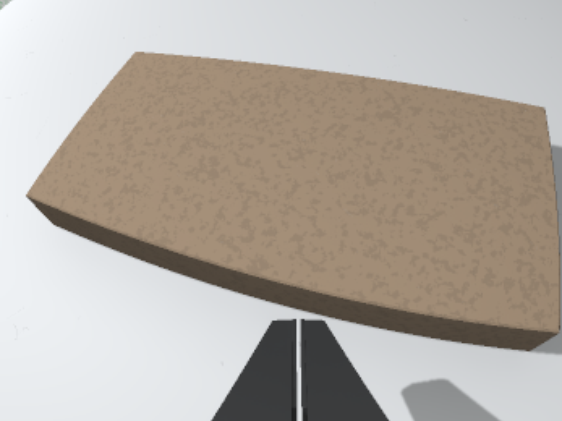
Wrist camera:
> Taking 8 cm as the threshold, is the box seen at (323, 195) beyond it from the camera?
yep
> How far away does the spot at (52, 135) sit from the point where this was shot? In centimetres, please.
roughly 24.3 cm
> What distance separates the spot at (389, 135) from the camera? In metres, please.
roughly 0.172 m
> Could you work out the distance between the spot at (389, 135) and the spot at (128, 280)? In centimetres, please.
roughly 13.5 cm
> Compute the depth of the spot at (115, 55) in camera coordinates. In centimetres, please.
roughly 28.3 cm
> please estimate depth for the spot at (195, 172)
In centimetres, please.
roughly 17.4 cm
